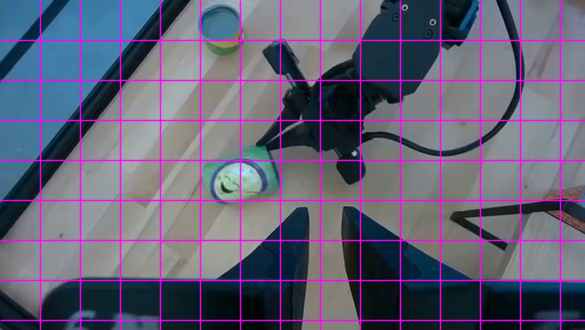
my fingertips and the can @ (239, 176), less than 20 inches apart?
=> Yes.
